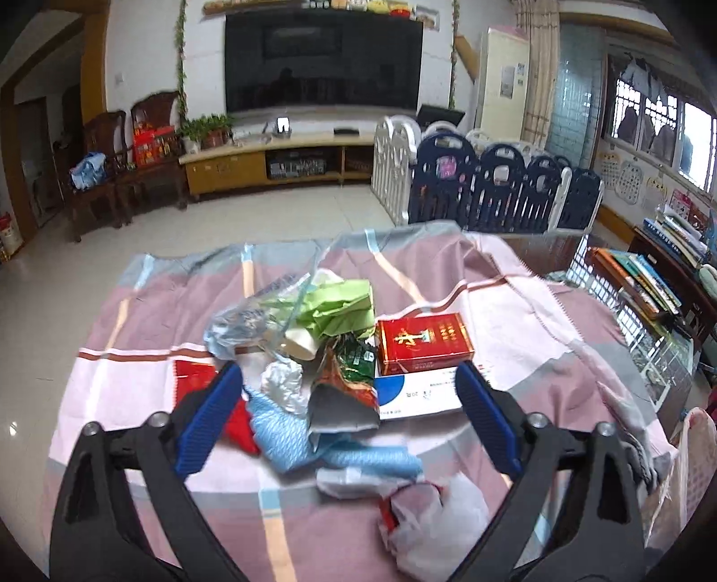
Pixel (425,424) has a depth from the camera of 21 centimetres.
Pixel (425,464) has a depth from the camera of 18 centimetres.
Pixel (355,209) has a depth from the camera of 178 centimetres.
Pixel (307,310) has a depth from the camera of 23 centimetres.
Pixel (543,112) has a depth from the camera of 177 centimetres.
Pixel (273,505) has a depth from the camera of 15 centimetres.
